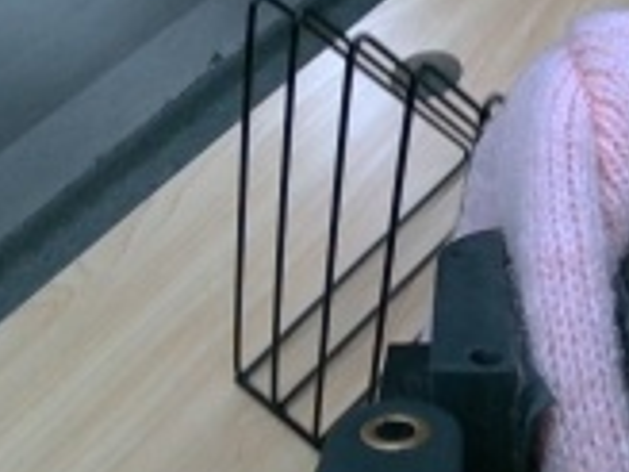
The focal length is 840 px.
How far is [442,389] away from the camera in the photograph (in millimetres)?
79

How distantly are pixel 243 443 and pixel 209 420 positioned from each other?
2.5cm

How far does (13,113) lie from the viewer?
1.72 meters

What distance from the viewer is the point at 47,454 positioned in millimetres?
451

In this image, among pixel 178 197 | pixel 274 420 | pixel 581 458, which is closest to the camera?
pixel 581 458

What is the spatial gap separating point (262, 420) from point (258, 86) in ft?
3.97

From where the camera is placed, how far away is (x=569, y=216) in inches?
3.64

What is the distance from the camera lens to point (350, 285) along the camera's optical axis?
46.1 cm

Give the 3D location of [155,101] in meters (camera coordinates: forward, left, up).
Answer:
(1.627, 0.283, 0.248)

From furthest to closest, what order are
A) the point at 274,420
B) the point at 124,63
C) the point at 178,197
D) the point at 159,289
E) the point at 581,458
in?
the point at 124,63 → the point at 178,197 → the point at 159,289 → the point at 274,420 → the point at 581,458

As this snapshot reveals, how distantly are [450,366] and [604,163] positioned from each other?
0.04 metres

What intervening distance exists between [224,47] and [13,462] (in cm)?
131.3

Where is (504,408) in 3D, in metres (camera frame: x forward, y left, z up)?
(0.078, -0.018, -0.017)

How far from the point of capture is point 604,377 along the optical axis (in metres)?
0.08

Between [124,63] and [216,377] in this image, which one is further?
[124,63]

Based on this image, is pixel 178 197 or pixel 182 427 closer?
pixel 182 427

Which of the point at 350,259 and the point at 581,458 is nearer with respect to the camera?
the point at 581,458

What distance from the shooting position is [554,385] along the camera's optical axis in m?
0.08

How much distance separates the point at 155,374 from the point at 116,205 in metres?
1.04

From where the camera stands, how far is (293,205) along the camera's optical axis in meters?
0.52

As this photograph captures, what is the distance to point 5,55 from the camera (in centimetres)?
186.6

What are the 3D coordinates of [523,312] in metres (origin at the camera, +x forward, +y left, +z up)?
(0.091, -0.024, -0.009)

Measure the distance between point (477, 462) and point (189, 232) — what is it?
0.46 metres
